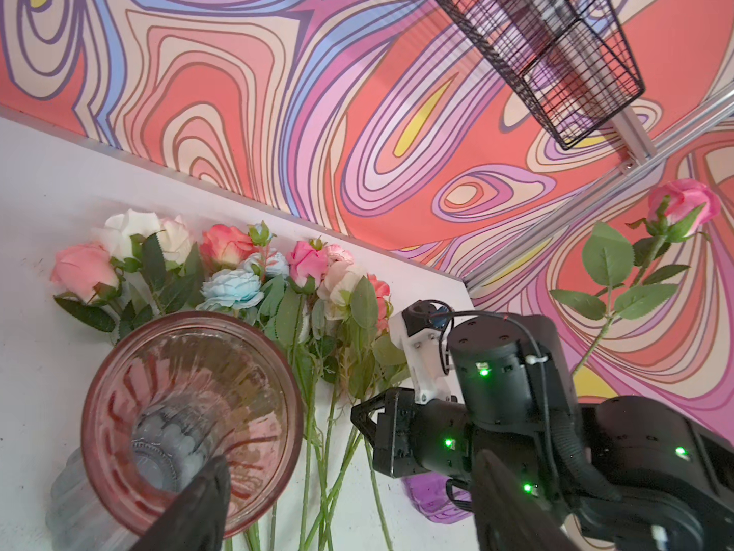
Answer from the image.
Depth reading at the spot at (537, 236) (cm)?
86.8 cm
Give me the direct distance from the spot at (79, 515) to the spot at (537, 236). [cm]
92.3 cm
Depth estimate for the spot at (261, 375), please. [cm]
19.4 cm
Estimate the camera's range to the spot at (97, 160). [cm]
42.7 cm
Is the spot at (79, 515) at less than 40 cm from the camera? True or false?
true
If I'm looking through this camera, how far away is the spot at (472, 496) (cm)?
9.4 cm
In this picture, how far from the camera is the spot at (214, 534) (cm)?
8.0 cm
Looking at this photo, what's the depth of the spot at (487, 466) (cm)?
8.8 cm
